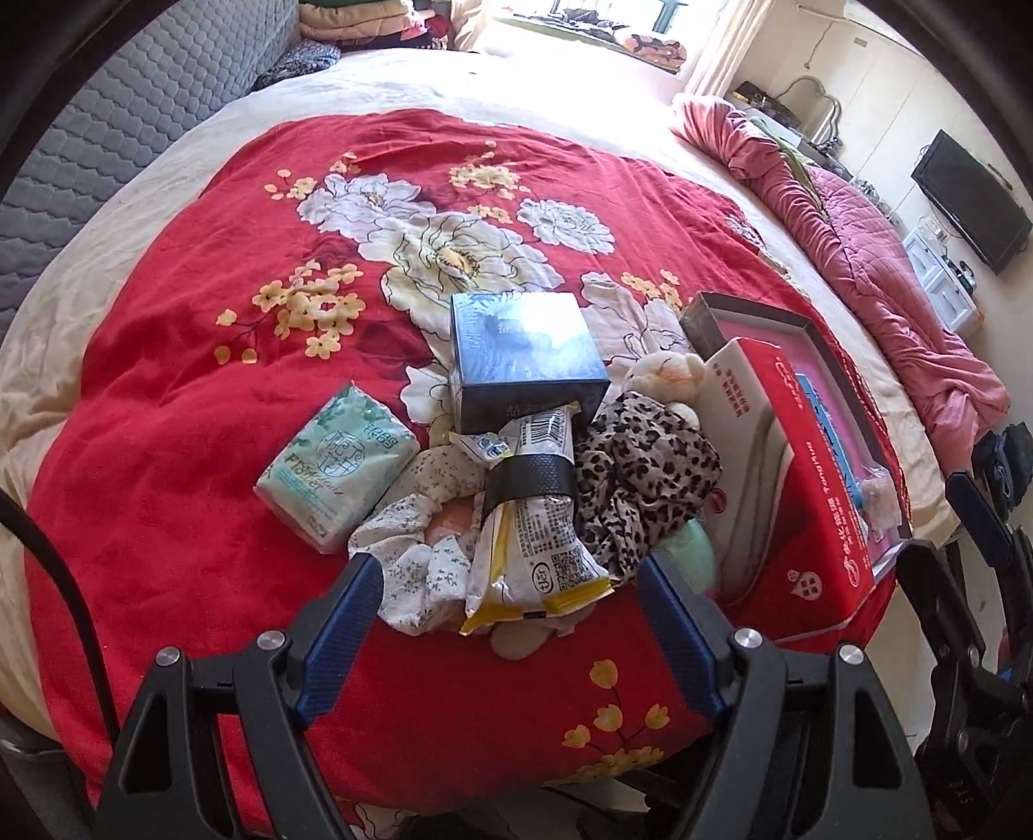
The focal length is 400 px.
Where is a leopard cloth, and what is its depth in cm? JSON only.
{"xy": [647, 473], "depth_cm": 18.2}
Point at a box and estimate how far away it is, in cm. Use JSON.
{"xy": [525, 354], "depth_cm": 19.2}
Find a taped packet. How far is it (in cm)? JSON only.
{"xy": [532, 567], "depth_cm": 14.6}
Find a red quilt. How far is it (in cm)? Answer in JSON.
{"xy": [378, 217], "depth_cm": 31.9}
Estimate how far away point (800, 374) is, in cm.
35.8
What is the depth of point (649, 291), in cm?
34.2
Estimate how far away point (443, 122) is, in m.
0.414
